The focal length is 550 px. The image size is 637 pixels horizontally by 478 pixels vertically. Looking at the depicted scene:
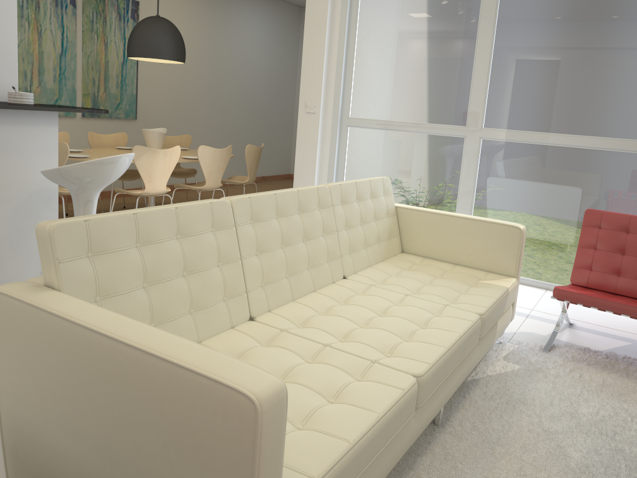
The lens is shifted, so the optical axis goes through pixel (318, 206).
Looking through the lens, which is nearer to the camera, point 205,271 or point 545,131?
point 205,271

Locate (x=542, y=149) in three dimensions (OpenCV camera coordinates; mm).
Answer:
(1818, -461, 4478)

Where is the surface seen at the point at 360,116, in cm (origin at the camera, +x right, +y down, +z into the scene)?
(40, -86, 530)

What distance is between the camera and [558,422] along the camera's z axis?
247 cm

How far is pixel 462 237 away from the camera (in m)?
3.34

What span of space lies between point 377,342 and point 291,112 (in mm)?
8619

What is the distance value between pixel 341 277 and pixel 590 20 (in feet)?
9.75

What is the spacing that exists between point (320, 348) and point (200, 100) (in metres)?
6.87

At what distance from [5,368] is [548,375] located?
101 inches

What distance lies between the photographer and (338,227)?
2.90m

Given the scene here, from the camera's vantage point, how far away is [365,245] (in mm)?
3155

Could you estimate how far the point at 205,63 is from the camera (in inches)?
326

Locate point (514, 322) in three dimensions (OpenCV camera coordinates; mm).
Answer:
(1326, 785, 3721)

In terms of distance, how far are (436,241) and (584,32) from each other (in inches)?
86.2

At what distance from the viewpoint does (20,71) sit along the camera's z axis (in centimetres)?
591

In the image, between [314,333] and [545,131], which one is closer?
[314,333]

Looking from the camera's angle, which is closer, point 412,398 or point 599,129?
point 412,398

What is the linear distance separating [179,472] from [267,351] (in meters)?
0.76

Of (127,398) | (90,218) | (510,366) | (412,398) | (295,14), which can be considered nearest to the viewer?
(127,398)

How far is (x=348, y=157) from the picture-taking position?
5.42 meters

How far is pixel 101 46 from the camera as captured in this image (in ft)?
22.0

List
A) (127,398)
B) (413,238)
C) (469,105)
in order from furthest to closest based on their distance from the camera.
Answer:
(469,105) > (413,238) > (127,398)

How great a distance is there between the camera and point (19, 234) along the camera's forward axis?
116 inches
